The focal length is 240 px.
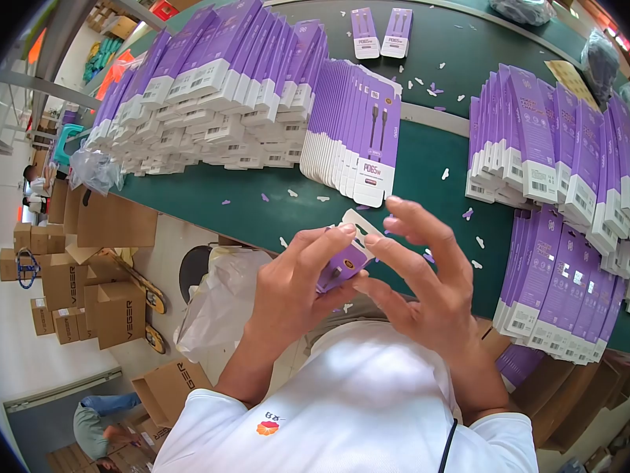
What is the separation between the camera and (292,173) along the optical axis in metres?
0.439

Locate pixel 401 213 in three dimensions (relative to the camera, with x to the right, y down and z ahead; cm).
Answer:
(7.4, -2.0, 19.7)

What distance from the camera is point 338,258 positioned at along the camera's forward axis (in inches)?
10.28

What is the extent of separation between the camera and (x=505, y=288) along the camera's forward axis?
0.290 m

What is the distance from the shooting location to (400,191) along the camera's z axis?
1.233ft

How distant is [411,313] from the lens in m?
0.213

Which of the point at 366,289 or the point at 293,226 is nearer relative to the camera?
the point at 366,289

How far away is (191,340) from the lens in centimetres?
55.8

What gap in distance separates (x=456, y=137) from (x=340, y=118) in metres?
0.210

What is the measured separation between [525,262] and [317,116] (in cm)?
39.9

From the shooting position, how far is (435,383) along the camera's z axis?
0.939 ft

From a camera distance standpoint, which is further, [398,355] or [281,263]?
[398,355]

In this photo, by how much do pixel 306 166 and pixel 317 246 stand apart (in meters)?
0.201

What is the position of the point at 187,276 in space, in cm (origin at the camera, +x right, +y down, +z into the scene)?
(-54.8, 16.6, 92.0)

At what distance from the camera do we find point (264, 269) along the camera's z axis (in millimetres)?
256

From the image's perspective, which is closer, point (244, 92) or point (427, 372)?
point (244, 92)

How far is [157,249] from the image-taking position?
1.597 meters

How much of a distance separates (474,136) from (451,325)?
32.4cm

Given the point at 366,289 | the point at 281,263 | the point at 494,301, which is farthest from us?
the point at 494,301

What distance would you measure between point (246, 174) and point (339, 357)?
388 millimetres

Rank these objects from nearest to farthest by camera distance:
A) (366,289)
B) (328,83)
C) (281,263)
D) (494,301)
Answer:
(366,289), (281,263), (494,301), (328,83)

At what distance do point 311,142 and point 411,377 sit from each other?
0.397 meters

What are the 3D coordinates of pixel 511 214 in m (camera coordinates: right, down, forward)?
(0.334, -0.042, 0.310)
